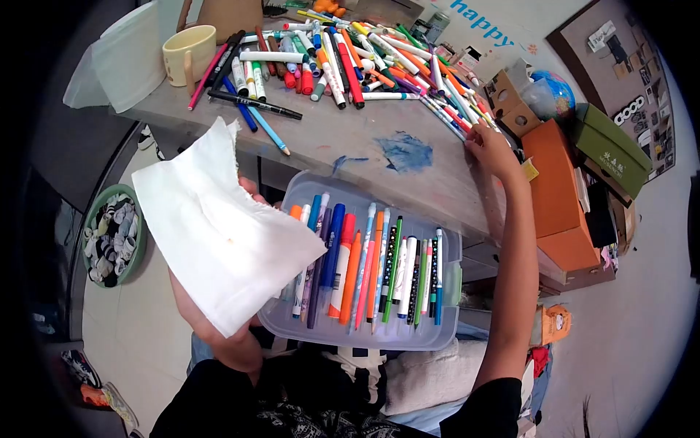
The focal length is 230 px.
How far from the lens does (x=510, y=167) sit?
0.946 feet

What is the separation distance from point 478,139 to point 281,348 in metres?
0.60

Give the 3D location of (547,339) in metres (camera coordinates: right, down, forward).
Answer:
(0.943, 0.578, 0.751)

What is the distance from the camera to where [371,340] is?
0.893ft

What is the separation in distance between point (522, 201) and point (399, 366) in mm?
490

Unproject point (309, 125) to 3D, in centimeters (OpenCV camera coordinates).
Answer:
(-7.2, -13.3, 26.6)

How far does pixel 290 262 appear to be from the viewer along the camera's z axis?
0.18 metres

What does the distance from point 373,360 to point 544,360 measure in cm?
112.3

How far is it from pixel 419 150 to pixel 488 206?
17.6 cm

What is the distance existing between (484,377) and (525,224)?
23.6 cm

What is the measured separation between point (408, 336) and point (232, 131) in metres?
0.32

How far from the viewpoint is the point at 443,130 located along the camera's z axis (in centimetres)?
37.8

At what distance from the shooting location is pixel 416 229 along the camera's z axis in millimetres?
361

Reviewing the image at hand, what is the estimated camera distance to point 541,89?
380mm

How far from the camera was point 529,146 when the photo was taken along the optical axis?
489 mm

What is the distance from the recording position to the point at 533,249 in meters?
0.27

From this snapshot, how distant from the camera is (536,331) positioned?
2.623 feet

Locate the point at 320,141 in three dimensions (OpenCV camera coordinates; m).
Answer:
(-0.055, -0.108, 0.267)
